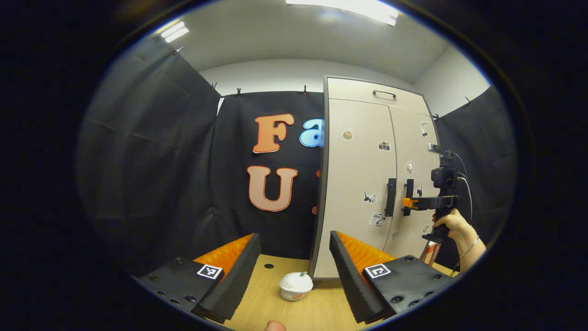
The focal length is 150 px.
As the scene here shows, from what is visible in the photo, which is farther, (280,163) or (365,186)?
(280,163)

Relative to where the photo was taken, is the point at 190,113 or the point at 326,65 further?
the point at 326,65

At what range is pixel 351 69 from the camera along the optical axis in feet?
5.16

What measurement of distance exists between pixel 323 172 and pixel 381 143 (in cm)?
25.0

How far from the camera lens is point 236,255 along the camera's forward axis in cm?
9.4

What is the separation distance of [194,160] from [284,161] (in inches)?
23.02

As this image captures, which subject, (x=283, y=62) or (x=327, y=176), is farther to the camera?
(x=283, y=62)

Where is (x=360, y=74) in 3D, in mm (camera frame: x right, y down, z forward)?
(982, -1525, 1556)

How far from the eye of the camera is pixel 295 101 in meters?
1.04

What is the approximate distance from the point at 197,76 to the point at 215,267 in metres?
1.13

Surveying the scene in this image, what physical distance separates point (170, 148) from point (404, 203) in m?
1.03

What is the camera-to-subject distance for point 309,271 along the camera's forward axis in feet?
1.45

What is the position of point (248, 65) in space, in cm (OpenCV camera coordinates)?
(-68.5, -180.1, 167.4)

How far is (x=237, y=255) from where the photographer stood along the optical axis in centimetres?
9.5

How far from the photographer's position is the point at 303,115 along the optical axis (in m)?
1.00

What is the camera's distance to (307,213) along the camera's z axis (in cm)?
90.2

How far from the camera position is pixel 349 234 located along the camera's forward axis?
0.43m
